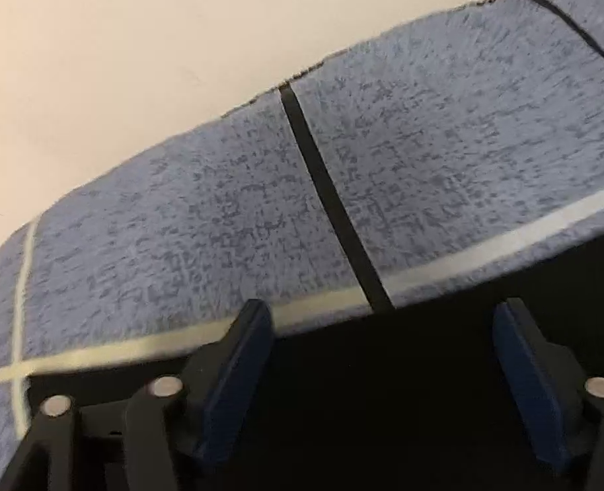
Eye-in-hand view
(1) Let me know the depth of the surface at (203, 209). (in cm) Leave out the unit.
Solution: 15.9
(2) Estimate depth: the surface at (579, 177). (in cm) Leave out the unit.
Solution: 12.3
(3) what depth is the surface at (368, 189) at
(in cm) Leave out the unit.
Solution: 14.5
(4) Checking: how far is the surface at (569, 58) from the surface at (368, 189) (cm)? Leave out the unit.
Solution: 12.2
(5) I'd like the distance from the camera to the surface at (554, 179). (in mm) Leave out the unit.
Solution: 126
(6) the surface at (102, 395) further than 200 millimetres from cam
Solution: Nope.
